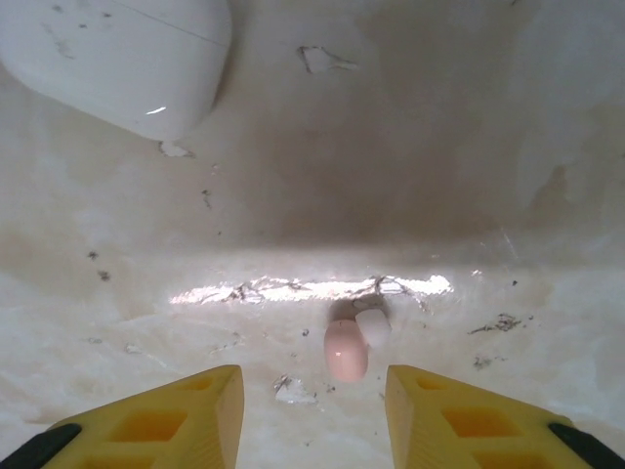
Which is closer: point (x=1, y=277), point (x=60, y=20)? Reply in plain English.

Depth-wise, of point (x=1, y=277) and point (x=60, y=20), the nearer is point (x=60, y=20).

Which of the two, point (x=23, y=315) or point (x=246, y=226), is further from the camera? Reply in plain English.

Comparing point (x=246, y=226) and point (x=23, y=315), the more distant object is point (x=23, y=315).

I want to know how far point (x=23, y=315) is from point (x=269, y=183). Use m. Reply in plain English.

The estimated distance from point (x=269, y=183) to point (x=23, y=315) is 0.115 meters.

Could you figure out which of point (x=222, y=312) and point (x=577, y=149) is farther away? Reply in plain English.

Of point (x=222, y=312) and point (x=577, y=149), the one farther from the camera is point (x=222, y=312).

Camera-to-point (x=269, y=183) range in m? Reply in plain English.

Seen from the camera, point (x=269, y=183) lies at a depth of 0.119 meters.

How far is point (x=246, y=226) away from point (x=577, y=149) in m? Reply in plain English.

A straight line from point (x=246, y=226) to point (x=577, y=149) would be 0.099 meters long.

